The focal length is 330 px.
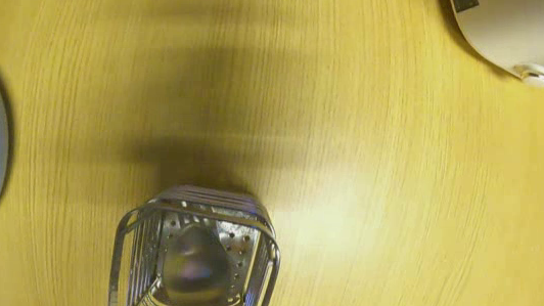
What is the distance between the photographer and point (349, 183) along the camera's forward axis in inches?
9.26

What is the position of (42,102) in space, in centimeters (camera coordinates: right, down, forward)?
(-18.4, -5.8, 23.0)

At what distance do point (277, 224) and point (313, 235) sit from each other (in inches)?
1.10

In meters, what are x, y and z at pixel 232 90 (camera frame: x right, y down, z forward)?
(-0.026, -0.052, 0.236)

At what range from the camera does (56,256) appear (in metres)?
0.228

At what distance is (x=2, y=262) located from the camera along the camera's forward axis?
8.91 inches

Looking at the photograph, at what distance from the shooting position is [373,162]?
0.236 metres

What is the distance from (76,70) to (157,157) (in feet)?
0.364

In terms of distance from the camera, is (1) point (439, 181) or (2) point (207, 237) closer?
(2) point (207, 237)

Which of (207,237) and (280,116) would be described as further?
(280,116)

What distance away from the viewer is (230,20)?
23.8 centimetres

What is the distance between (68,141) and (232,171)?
0.135m

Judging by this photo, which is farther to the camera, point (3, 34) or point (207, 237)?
point (3, 34)

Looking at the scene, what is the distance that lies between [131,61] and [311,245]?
0.679 ft

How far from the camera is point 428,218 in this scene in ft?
0.768

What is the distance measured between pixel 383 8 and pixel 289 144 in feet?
0.514

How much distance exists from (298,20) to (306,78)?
2.13 inches

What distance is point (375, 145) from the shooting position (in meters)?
0.237

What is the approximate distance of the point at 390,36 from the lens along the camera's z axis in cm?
24.1

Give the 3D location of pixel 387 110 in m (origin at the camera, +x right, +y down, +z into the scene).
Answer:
(0.086, -0.039, 0.238)

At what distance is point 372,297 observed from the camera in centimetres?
23.3
